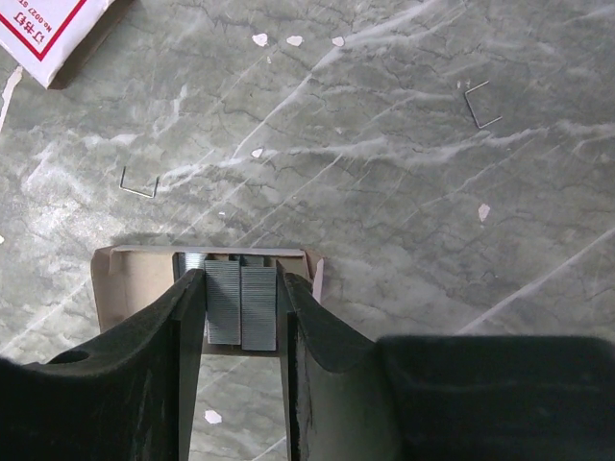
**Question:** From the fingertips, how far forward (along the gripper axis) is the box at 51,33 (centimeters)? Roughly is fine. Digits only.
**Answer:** 4

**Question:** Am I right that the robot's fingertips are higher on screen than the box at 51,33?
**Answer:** no

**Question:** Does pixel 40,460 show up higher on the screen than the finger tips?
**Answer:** no

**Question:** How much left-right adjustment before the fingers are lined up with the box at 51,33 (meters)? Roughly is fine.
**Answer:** left 0.06

